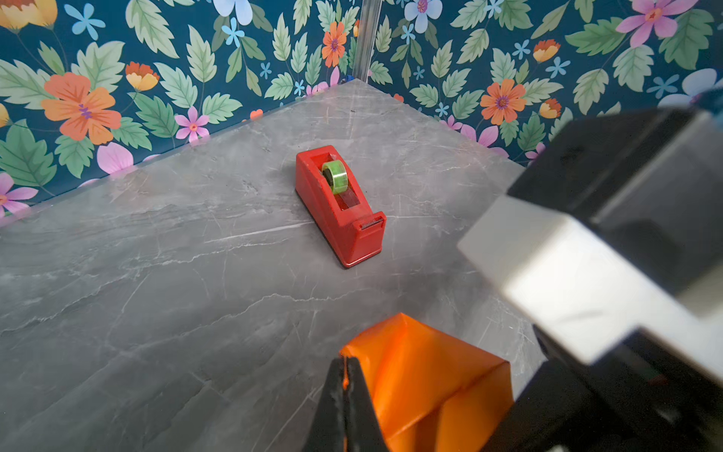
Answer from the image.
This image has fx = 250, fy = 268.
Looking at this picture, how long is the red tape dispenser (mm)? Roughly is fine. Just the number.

161

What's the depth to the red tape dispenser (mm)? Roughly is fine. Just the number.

319

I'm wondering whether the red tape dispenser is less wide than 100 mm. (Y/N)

Y

